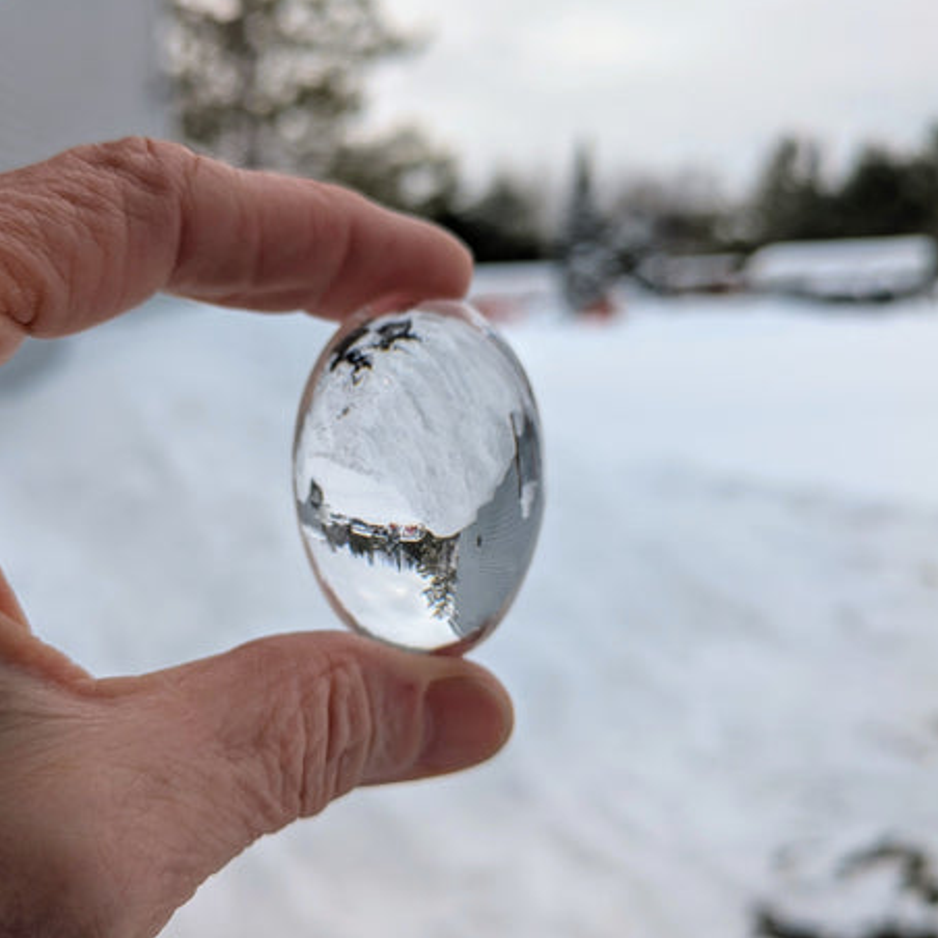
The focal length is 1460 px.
please estimate depth for the clear quartz stone at (x=418, y=476)
[A] 184 millimeters [B] 92 millimeters
A
how long the clear quartz stone at (x=418, y=476) is?
[A] 17 millimeters [B] 45 millimeters [C] 74 millimeters [D] 27 millimeters
B
gripper aperture needed for the clear quartz stone at (x=418, y=476)?
31 millimeters
